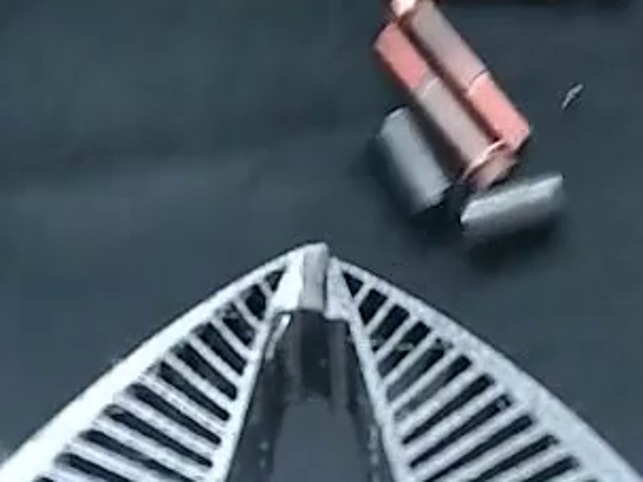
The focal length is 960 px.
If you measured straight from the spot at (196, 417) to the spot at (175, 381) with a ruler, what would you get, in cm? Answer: Best guess: 0.6 centimetres.
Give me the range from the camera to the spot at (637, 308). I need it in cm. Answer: Depth: 32.5 centimetres.
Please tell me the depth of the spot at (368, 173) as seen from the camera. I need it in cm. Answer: The spot at (368, 173) sits about 34.2 centimetres away.
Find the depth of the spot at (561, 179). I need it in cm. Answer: Estimated at 33.5 centimetres.
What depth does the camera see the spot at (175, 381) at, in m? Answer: 0.108 metres, roughly.
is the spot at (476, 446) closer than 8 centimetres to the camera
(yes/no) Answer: No.
